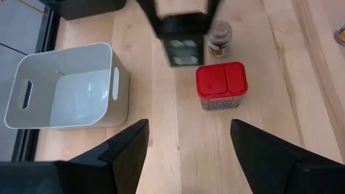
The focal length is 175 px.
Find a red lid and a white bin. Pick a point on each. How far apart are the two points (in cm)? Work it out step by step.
Red lid: pixel (221, 80), depth ≈ 23.1 cm
White bin: pixel (64, 88), depth ≈ 38.0 cm
Gap across the image ≈ 30.3 cm
Depth gap = 38.0 - 23.1 = 14.9 cm
Total distance = sqrt(gap across the image^2 + depth gap^2) = sqrt(30.3^2 + 14.9^2) = 33.8 cm
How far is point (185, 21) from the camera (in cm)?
20.8
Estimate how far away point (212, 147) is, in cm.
28.5
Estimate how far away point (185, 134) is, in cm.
30.0
